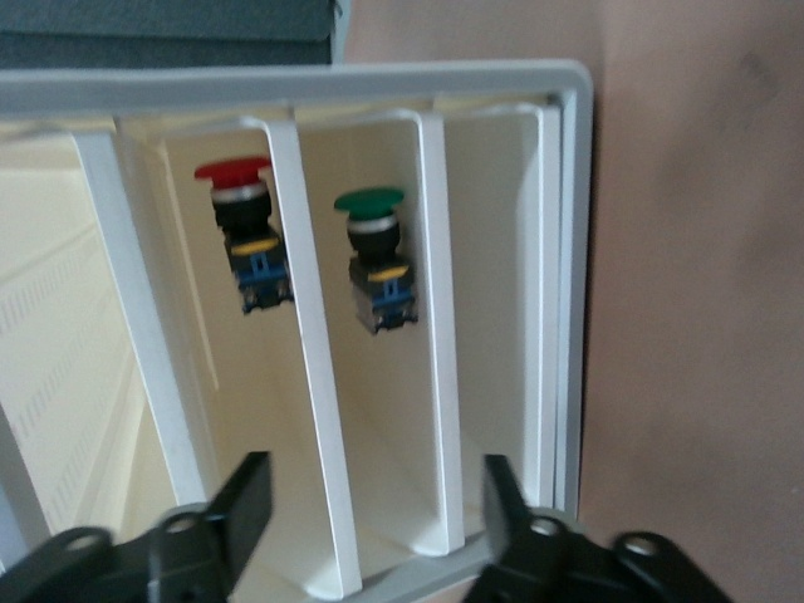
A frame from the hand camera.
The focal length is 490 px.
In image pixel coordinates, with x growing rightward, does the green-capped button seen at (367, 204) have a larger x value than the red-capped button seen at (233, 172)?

yes

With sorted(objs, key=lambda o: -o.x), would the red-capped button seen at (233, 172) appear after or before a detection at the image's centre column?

after

